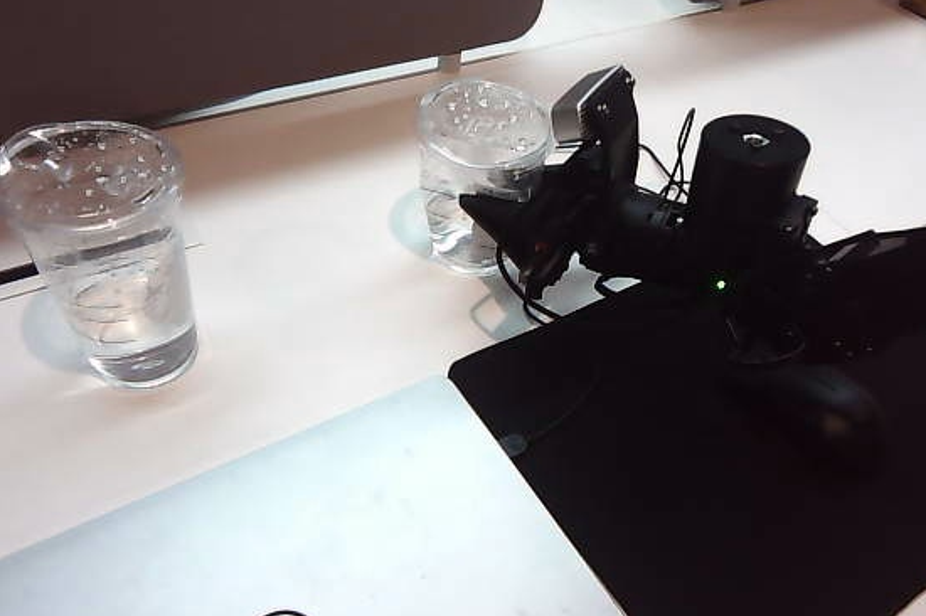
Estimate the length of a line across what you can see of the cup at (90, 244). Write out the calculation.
Real size ≈ 15.7 cm
Opposite edges: (80, 121), (101, 376)
Size in pixels = √((101 − 80)² + (376 − 121)²) = 256 px
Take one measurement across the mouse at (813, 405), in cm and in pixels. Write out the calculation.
Real size ≈ 6.1 cm
Opposite edges: (789, 438), (840, 371)
Size in pixels = √((840 − 789)² + (438 − 371)²) = 84 px
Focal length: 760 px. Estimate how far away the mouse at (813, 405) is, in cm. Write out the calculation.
Distance from the camera = focal length × real size ÷ size in pixels = 760 × 6.1 ÷ 84 = 55.2 cm
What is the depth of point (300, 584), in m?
0.404
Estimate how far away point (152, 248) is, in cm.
41.7
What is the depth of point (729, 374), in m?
0.553
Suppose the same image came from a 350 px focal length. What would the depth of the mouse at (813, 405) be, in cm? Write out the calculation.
Distance from the camera = focal length × real size ÷ size in pixels = 350 × 6.1 ÷ 84 = 25.4 cm
